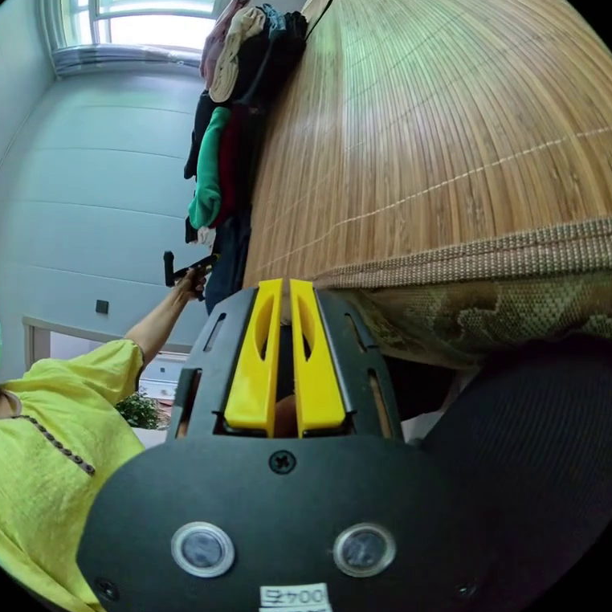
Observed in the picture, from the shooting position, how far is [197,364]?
0.073 m

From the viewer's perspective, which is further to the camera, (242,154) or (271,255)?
(242,154)

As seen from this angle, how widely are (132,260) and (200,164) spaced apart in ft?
3.831

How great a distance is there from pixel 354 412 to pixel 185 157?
1.980 metres

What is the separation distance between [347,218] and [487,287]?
0.349 ft

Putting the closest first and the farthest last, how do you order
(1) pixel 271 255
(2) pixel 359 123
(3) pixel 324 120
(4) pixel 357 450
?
(4) pixel 357 450 → (2) pixel 359 123 → (3) pixel 324 120 → (1) pixel 271 255

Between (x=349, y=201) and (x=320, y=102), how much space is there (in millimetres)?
195

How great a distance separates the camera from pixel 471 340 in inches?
3.80

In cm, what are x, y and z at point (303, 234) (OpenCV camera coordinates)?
(-0.2, -7.2, 22.2)

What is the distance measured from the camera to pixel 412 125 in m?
0.101

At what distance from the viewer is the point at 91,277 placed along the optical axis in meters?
1.110

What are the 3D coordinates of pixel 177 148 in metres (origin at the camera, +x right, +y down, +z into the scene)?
(-0.996, -1.225, 1.311)

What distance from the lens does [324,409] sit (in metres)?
0.065

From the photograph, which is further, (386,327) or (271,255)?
(271,255)

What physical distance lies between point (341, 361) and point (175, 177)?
1.867 meters

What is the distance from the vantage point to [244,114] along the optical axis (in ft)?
1.753

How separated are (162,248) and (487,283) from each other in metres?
1.706

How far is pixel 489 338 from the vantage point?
0.087m

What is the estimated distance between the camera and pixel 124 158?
1136mm

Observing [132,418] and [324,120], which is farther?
[132,418]

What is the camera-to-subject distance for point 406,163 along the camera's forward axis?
10.8 cm

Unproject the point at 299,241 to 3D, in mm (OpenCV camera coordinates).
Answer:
(-7, -67, 228)

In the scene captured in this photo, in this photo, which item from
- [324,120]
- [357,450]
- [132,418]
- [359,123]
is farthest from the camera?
[132,418]
